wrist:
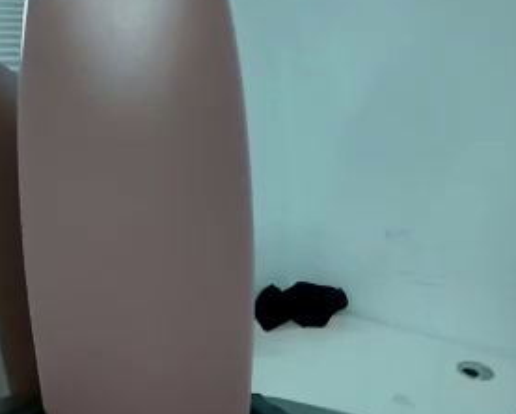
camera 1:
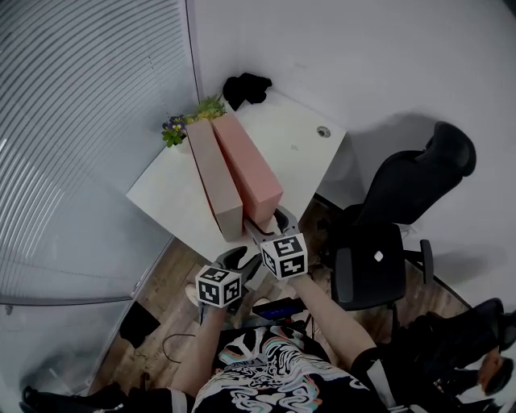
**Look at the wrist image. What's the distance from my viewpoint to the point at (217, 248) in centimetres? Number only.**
6.1

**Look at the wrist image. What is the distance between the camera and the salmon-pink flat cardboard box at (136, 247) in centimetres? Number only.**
5.4

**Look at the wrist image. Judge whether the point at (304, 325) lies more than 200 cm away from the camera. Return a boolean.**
false

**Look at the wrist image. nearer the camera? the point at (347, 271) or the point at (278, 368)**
point at (278, 368)

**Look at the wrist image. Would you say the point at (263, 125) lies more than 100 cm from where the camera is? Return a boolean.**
false

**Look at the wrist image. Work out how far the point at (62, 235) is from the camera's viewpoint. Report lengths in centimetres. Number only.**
4.9

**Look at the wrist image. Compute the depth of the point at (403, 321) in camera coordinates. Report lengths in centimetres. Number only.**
61.6

